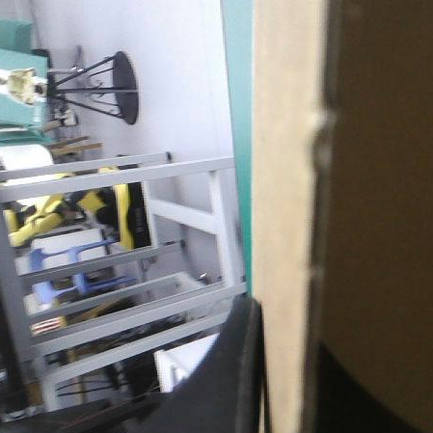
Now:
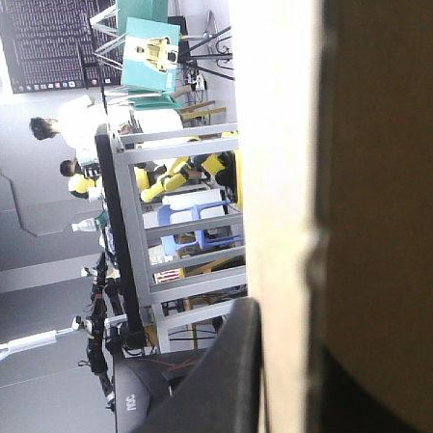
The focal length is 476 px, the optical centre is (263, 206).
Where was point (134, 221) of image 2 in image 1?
[7, 266]
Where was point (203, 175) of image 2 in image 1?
[79, 215]
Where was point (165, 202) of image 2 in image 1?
[35, 247]
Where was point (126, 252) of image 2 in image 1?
[0, 301]
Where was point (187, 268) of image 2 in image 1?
[68, 316]
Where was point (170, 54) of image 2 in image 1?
[37, 86]
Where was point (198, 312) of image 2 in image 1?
[86, 363]
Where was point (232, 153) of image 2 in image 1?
[112, 189]
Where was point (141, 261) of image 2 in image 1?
[17, 311]
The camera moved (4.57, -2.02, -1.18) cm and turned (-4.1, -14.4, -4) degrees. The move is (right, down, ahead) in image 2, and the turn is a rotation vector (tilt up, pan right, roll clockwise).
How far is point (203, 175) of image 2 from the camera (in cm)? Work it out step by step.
In image 1: (79, 215)
Lens distortion: small
Without the rotation = (79, 215) rotated by (4.1, 14.4, 4) degrees = (208, 173)
Shift in x = 208 - 203 = 5 px, too small to triangulate
Estimated depth ≈ 316.3 cm
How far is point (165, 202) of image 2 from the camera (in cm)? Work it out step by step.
In image 1: (35, 247)
Lens distortion: small
Without the rotation = (35, 247) rotated by (4.1, 14.4, 4) degrees = (168, 200)
Shift in x = 168 - 165 = 3 px, too small to triangulate
Estimated depth ≈ 360.9 cm
